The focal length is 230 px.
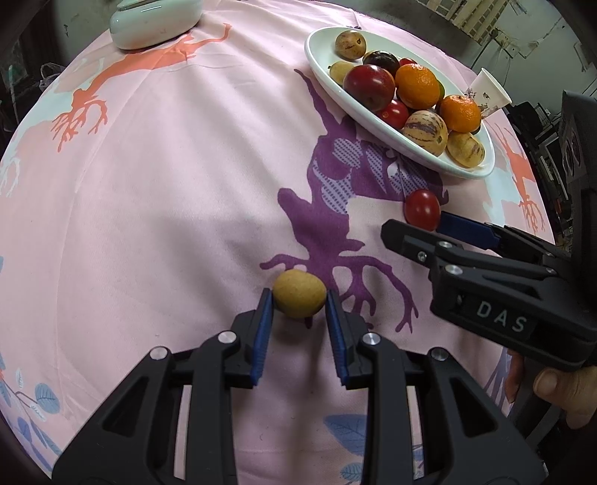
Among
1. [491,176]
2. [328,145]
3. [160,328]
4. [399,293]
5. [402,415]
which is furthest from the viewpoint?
[491,176]

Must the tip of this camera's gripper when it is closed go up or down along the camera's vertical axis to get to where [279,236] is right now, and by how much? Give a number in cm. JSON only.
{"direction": "up", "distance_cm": 3.6}

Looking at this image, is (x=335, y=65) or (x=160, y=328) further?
(x=335, y=65)

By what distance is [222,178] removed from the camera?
0.140 metres

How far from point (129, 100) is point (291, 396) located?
0.882 feet

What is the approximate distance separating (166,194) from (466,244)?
0.241 meters

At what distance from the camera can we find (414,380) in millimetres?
63

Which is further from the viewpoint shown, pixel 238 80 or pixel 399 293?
pixel 238 80

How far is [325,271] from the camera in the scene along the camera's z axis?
13.7cm

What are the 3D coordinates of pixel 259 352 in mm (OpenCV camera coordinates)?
(-14, 42, 76)

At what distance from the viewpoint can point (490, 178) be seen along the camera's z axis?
0.711ft

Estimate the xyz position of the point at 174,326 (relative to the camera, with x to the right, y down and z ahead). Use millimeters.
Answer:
(-69, 50, 108)

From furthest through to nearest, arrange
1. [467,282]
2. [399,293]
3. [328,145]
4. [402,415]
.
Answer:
[328,145] → [399,293] → [467,282] → [402,415]

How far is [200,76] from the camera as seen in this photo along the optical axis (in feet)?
0.532

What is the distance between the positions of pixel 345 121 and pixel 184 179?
0.451 feet

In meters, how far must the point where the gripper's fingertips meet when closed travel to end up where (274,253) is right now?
0.029

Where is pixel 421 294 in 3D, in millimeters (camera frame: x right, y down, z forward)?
(90, 41, 147)

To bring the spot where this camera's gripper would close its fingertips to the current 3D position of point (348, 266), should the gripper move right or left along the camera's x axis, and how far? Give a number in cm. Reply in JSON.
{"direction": "right", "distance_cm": 3.2}

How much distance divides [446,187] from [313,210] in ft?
0.475

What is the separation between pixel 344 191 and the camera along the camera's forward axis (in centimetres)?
15.6

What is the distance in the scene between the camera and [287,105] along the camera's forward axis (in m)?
0.170

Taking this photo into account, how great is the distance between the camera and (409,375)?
6.3 cm

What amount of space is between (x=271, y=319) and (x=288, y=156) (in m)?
0.108

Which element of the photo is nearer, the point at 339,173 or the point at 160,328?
the point at 160,328

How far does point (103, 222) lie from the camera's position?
0.111 meters

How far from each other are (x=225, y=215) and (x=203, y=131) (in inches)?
2.82

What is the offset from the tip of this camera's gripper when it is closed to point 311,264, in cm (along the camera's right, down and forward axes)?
(0.8, -1.9, 0.6)
